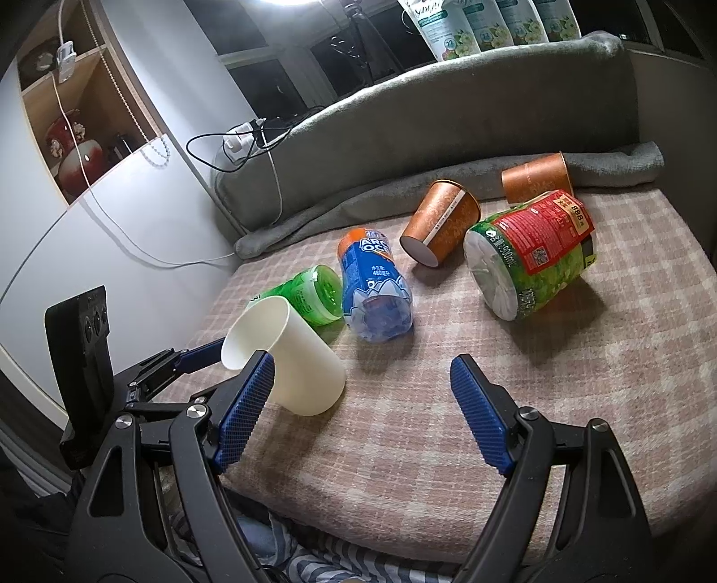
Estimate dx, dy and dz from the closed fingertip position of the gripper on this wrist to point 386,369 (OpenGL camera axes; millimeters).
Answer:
(22, -41, -111)

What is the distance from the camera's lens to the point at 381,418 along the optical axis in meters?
0.206

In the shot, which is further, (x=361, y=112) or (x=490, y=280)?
(x=361, y=112)

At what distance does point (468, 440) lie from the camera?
15.9 cm

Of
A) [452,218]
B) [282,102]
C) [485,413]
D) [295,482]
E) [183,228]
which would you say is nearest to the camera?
[485,413]

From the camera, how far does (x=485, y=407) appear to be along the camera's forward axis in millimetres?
73

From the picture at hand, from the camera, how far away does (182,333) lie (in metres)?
0.525

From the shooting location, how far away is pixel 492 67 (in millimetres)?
245

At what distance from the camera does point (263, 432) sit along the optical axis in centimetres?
24.2

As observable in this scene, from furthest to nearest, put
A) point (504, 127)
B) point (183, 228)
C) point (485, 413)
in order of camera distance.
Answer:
point (183, 228), point (504, 127), point (485, 413)

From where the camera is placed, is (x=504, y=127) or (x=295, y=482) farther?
(x=504, y=127)

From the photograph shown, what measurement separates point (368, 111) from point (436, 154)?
0.396ft

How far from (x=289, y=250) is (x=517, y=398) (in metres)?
0.468

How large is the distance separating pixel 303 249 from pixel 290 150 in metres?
0.185

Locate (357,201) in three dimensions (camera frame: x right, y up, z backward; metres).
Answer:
(-0.005, 0.137, -0.447)

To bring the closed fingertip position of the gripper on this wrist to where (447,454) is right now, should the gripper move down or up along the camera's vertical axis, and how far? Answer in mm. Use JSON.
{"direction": "down", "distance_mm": 82}

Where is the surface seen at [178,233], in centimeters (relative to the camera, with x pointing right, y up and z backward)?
(-42.3, 11.6, -53.3)

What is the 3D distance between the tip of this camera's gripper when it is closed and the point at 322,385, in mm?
108

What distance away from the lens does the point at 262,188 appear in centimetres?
52.8

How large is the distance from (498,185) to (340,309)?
266 millimetres

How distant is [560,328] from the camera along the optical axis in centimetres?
17.8

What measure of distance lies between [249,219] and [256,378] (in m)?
0.588

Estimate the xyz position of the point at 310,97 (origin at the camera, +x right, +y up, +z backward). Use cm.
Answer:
(-22.0, 81.9, -100.1)

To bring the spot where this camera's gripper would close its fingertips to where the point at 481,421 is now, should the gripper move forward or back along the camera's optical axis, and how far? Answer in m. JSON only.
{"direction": "back", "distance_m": 0.056}

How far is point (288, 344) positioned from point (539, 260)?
18.6cm

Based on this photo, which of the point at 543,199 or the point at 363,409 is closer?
the point at 543,199

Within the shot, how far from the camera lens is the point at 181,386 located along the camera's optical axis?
37.0 centimetres
